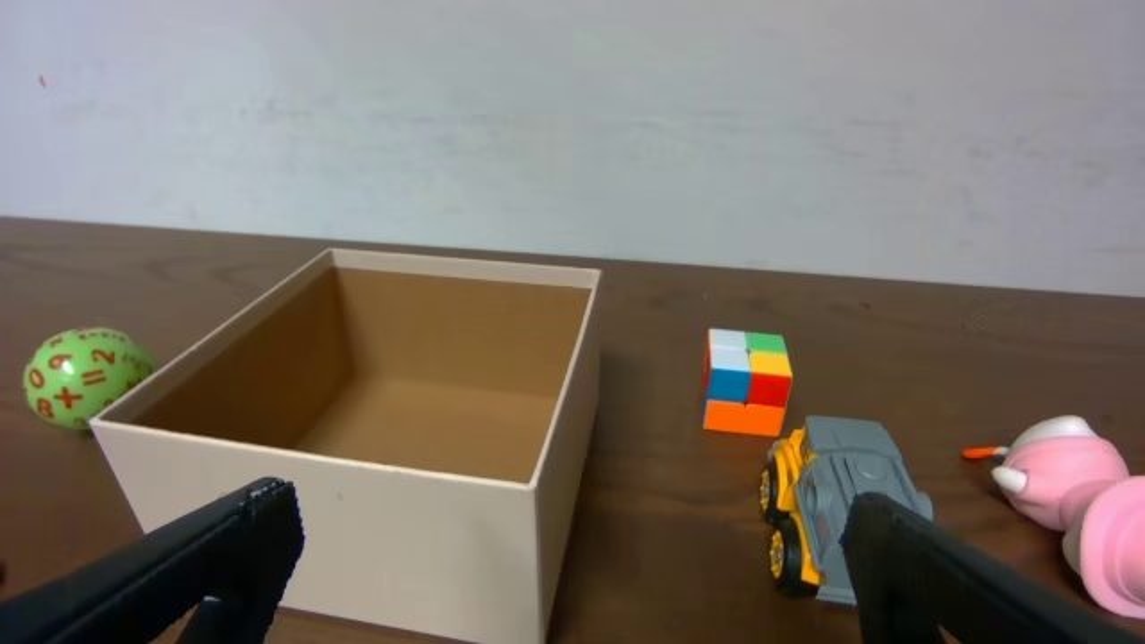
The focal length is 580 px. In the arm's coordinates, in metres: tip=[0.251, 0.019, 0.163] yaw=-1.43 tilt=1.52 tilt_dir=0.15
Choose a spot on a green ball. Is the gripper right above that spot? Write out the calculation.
Green ball: at (90, 364)
Spot straight below the gripper: below the image
Gap right in the image ≈ -0.297 m
Gap up in the image ≈ 0.226 m
Image right, in the arm's axes = (cos(yaw), sin(yaw)) = (cos(-1.43), sin(-1.43)) = (0.140, -0.990)
Image up, in the arm's axes = (-sin(yaw), cos(yaw)) = (0.990, 0.140)
Move = gap right × image right + gap up × image up = -0.297 × (0.140, -0.990) + 0.226 × (0.990, 0.140) = (0.182, 0.326) m
Goal = tip + move = (0.251, 0.019) + (0.182, 0.326) = (0.433, 0.345) m
Distance to move = √(0.182² + 0.326²) = 0.373 m
Lined up (within 0.02 m)? 0.373 ≥ 0.02, so no
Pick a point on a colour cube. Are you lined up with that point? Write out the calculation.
Colour cube: at (745, 364)
Spot straight below the gripper: below the image
Gap right in the image ≈ 0.103 m
Gap up in the image ≈ 0.240 m
Image right, in the arm's axes = (cos(yaw), sin(yaw)) = (cos(-1.43), sin(-1.43)) = (0.140, -0.990)
Image up, in the arm's axes = (-sin(yaw), cos(yaw)) = (0.990, 0.140)
Move = gap right × image right + gap up × image up = 0.103 × (0.140, -0.990) + 0.240 × (0.990, 0.140) = (0.252, -0.068) m
Goal = tip + move = (0.251, 0.019) + (0.252, -0.068) = (0.503, -0.049) m
Distance to move = √(0.252² + (-0.068)²) = 0.261 m
Lined up (within 0.02 m)? 0.261 ≥ 0.02, so no
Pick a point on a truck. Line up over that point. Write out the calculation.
Truck: at (836, 462)
Spot straight below the gripper: below the image
Gap right in the image ≈ 0.115 m
Gap up in the image ≈ 0.133 m
Image right, in the arm's axes = (cos(yaw), sin(yaw)) = (cos(-1.43), sin(-1.43)) = (0.140, -0.990)
Image up, in the arm's axes = (-sin(yaw), cos(yaw)) = (0.990, 0.140)
Move = gap right × image right + gap up × image up = 0.115 × (0.140, -0.990) + 0.133 × (0.990, 0.140) = (0.148, -0.095) m
Goal = tip + move = (0.251, 0.019) + (0.148, -0.095) = (0.399, -0.076) m
Distance to move = √(0.148² + (-0.095)²) = 0.176 m
Lined up to begin with (within 0.02 m)? 0.176 ≥ 0.02, so no
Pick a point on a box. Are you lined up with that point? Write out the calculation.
Box: at (390, 387)
Spot straight below the gripper: below the image
Gap right in the image ≈ -0.139 m
Gap up in the image ≈ 0.281 m
Image right, in the arm's axes = (cos(yaw), sin(yaw)) = (cos(-1.43), sin(-1.43)) = (0.140, -0.990)
Image up, in the arm's axes = (-sin(yaw), cos(yaw)) = (0.990, 0.140)
Move = gap right × image right + gap up × image up = -0.139 × (0.140, -0.990) + 0.281 × (0.990, 0.140) = (0.259, 0.177) m
Goal = tip + move = (0.251, 0.019) + (0.259, 0.177) = (0.510, 0.196) m
Distance to move = √(0.259² + 0.177²) = 0.314 m
Lined up (within 0.02 m)? 0.314 ≥ 0.02, so no
